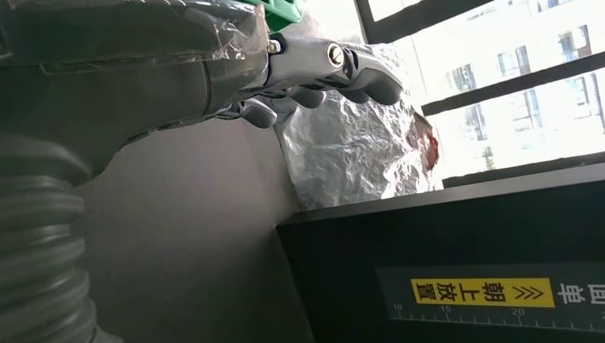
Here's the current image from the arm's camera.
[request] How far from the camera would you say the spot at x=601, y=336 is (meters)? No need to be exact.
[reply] ~0.22 m
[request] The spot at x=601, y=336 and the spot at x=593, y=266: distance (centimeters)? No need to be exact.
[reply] ~5 cm
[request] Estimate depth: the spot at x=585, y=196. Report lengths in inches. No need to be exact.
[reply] ~8 in
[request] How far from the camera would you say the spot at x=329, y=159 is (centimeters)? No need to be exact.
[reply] ~41 cm
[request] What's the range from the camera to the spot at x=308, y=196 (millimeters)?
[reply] ~397 mm
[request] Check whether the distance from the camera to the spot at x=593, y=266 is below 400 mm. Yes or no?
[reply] yes
